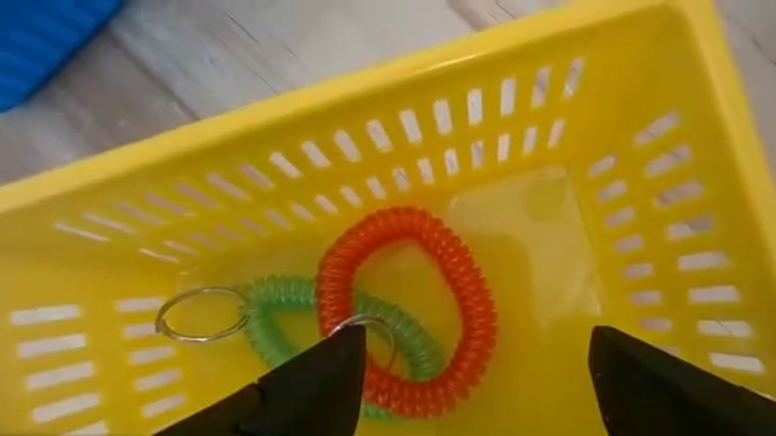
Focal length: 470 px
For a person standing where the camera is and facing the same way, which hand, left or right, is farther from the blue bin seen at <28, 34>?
Right.
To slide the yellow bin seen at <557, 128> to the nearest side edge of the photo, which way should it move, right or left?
Right.
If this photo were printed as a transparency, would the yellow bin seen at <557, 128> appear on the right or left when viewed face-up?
Right.
